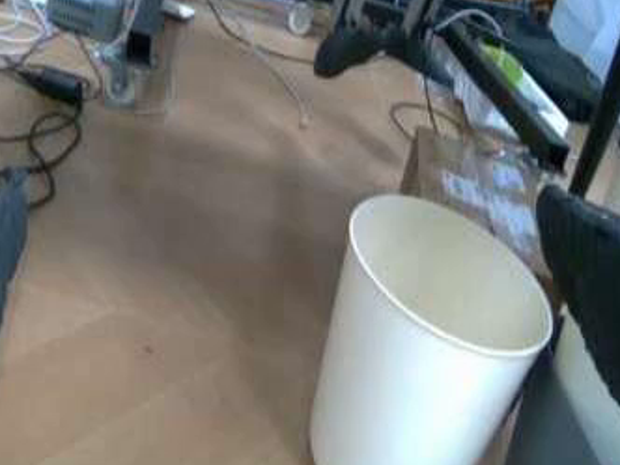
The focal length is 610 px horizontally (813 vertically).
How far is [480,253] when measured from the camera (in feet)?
2.558

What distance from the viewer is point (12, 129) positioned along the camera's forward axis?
43.29 inches

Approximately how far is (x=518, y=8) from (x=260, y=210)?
1339 mm

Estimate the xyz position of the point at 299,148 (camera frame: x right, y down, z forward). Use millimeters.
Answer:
(-28, -147, 1409)

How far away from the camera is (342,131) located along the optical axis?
5.081 feet

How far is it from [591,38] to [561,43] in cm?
13.7

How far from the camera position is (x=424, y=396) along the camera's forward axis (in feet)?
2.082

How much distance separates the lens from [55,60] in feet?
4.437

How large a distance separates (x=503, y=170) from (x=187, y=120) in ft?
2.173

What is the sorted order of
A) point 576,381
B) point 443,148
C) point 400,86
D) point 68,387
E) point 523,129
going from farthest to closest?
point 400,86
point 523,129
point 443,148
point 68,387
point 576,381

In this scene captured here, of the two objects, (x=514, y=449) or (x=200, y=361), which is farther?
(x=200, y=361)

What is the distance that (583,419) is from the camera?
24.00 inches

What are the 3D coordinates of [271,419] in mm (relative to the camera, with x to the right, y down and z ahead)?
(-54, 186, 822)

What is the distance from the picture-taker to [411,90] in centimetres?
190.5

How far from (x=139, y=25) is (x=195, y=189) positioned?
1.008 ft

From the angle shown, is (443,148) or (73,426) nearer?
(73,426)

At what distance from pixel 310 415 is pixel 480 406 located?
274 mm

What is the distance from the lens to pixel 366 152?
150.6 centimetres

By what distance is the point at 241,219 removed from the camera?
113.4cm

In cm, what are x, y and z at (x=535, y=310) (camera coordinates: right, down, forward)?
(24.6, 6.4, 72.1)

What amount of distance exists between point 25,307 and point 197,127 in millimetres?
602

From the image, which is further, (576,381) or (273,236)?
(273,236)

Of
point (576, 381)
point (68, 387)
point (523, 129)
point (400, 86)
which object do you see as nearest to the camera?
point (576, 381)
